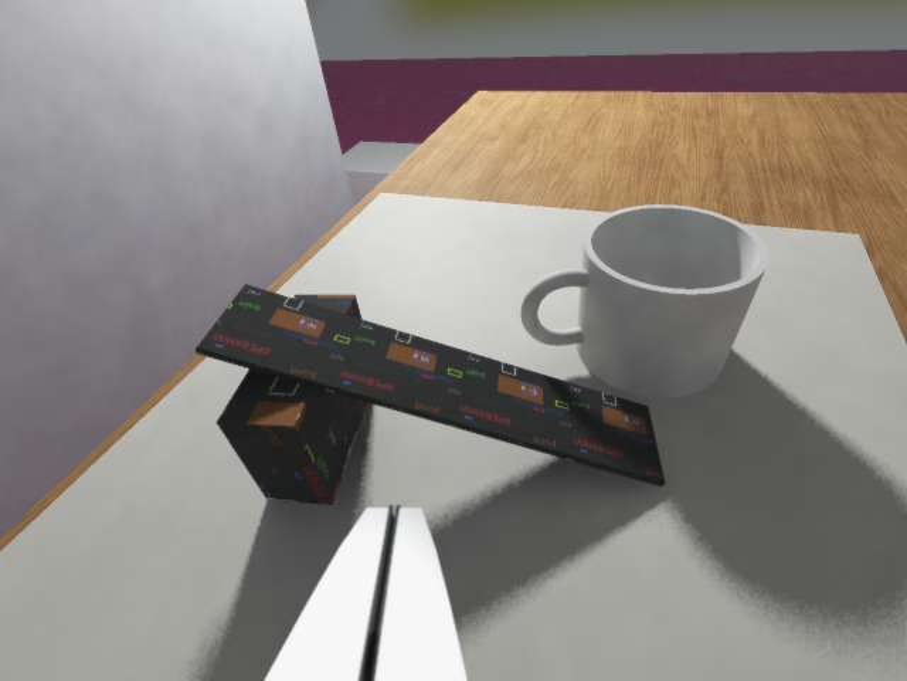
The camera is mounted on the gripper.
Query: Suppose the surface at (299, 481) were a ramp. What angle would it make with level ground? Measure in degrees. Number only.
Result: 90
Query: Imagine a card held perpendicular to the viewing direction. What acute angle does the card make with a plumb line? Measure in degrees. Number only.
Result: 41
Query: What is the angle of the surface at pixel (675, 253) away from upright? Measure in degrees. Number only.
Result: 1
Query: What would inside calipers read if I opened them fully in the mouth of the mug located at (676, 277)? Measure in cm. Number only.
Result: 8.4
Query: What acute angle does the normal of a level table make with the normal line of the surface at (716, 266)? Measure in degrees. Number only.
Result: 89
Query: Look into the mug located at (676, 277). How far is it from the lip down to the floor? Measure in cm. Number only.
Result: 6.9
